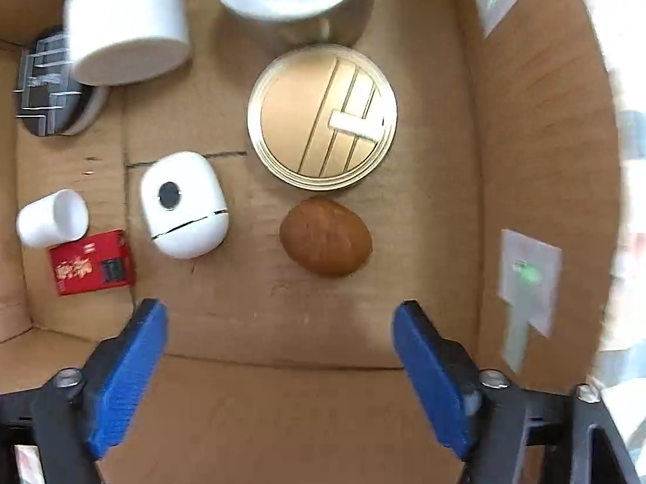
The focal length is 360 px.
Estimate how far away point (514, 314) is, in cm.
12.3
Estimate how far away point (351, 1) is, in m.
0.115
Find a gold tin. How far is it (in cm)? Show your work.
Location: (322, 116)
Endpoints: (249, 135), (395, 101)
Size in pixels = √((395 - 249)² + (135 - 101)²) = 150 px
True size ≈ 6.1 cm
Depth = focal length · true size / size in pixels = 360 · 6.1 / 150 = 14.6 cm
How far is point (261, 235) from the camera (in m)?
0.181
